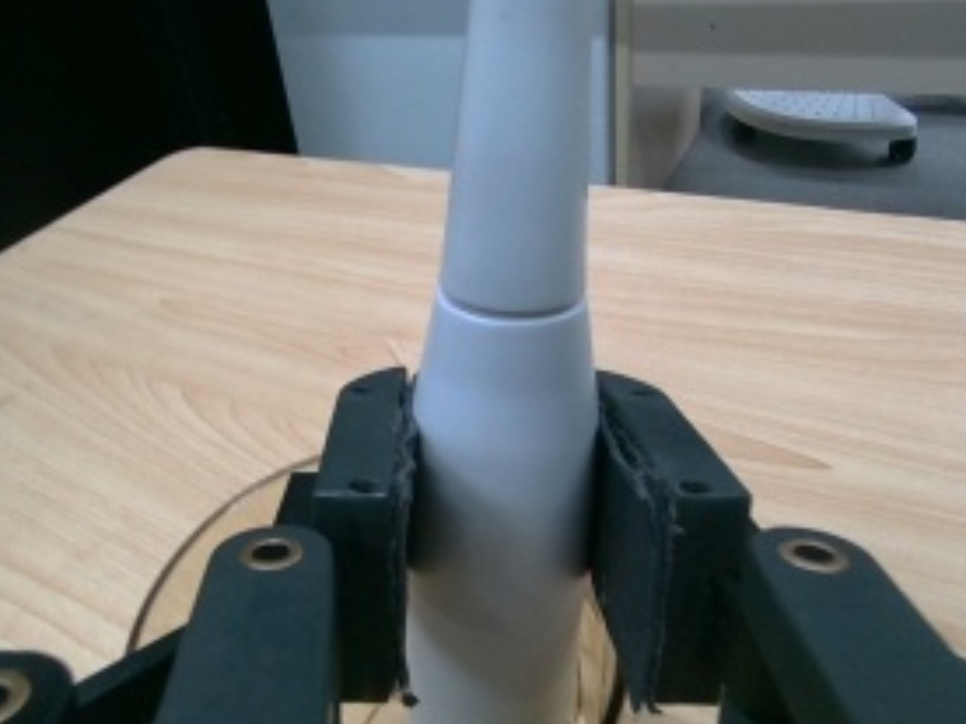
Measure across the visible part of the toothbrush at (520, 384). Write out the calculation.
Actual size ~ 2.0 cm
Edge pixels: (418, 381), (593, 387)
Size in pixels = sqrt((593 - 418)**2 + (387 - 381)**2) = 175 px
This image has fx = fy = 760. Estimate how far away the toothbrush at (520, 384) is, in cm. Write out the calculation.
Depth = focal length * actual size / size in pixels = 760 * 2.0 / 175 = 8.7 cm
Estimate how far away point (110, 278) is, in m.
0.438
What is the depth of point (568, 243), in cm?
8.2
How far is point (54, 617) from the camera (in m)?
0.251
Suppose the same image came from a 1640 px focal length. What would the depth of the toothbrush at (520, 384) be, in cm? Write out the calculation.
Depth = focal length * actual size / size in pixels = 1640 * 2.0 / 175 = 18.7 cm
